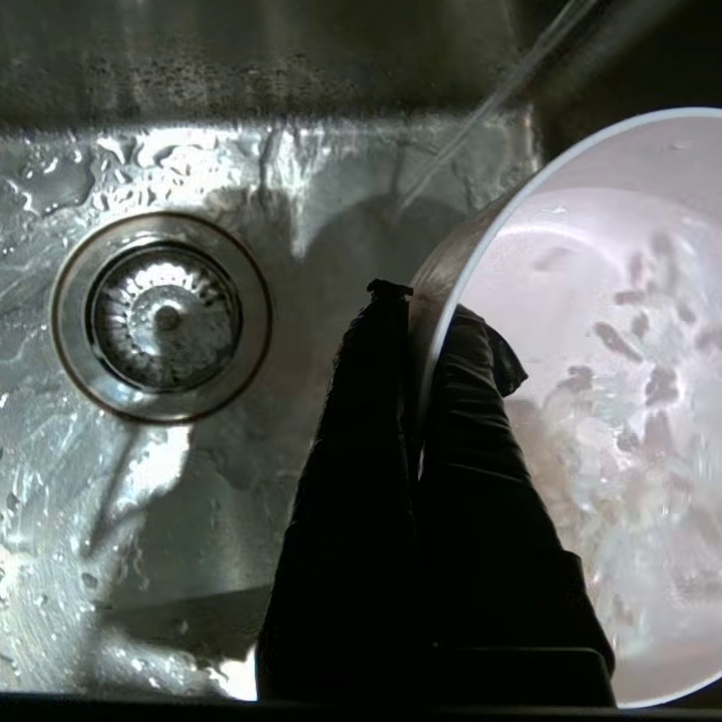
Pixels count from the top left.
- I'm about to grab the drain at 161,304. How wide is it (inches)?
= 4.7
